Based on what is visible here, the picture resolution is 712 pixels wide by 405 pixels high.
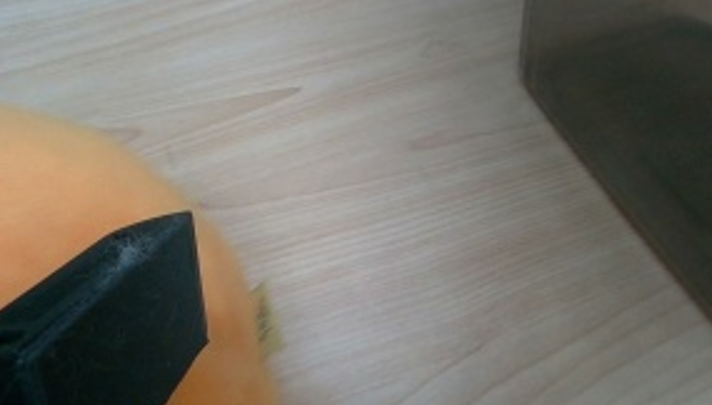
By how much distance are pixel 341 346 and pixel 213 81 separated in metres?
0.15

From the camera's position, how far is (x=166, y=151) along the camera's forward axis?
24.3 centimetres

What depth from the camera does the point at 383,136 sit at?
0.24 meters

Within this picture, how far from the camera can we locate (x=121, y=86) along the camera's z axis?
269 millimetres

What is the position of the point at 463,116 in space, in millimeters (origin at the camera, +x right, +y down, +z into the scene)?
(49, -39, 245)

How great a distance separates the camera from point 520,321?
7.24 inches

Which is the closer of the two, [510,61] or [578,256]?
[578,256]

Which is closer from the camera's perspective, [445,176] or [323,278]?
[323,278]

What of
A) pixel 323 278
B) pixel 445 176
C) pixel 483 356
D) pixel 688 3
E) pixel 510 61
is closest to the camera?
pixel 688 3

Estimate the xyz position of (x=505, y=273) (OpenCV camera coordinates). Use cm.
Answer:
(5.6, 2.6, 19.6)

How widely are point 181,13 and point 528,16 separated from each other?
18.3 cm

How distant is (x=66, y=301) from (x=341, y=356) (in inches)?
4.96

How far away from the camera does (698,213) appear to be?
17.2 centimetres

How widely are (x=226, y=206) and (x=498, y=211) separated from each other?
10.9 cm

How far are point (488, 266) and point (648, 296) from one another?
5.9cm

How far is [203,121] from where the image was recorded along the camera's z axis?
0.25m

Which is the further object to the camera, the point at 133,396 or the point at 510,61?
the point at 510,61

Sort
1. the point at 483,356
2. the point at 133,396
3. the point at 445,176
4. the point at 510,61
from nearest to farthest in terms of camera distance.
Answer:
the point at 133,396 → the point at 483,356 → the point at 445,176 → the point at 510,61

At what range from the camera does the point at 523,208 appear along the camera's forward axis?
0.696 feet

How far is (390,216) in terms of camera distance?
214mm

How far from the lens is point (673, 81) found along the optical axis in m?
0.16

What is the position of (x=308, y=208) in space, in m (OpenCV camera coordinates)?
(-0.018, 0.003, 0.219)

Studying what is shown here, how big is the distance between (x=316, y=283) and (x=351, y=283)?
1.3 cm
